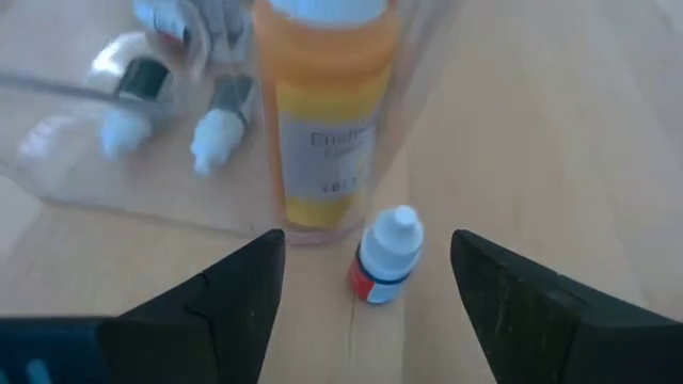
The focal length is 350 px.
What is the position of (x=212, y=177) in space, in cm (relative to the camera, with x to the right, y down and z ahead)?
(-5.5, -0.6, 14.8)

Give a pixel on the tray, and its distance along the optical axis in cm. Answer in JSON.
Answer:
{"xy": [129, 160], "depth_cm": 15.0}

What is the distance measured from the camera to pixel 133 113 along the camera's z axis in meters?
0.15

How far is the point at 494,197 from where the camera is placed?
6.05 inches

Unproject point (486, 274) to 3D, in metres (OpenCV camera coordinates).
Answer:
(0.037, 0.021, 0.088)

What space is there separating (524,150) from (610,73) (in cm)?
10.5

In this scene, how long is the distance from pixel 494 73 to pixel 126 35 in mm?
217

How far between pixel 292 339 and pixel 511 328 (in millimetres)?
68

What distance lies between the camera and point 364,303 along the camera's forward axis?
12.3 cm

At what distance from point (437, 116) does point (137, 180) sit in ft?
0.47

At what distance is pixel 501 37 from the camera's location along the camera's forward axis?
0.749 feet

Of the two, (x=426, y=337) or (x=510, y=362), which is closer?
(x=510, y=362)

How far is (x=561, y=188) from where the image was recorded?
16.0 cm

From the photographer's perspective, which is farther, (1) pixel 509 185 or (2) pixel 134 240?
(1) pixel 509 185

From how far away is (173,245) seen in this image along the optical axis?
0.425 feet

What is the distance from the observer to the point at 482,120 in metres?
0.18

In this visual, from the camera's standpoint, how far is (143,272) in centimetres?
12.3

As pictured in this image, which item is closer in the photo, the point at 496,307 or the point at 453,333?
the point at 496,307
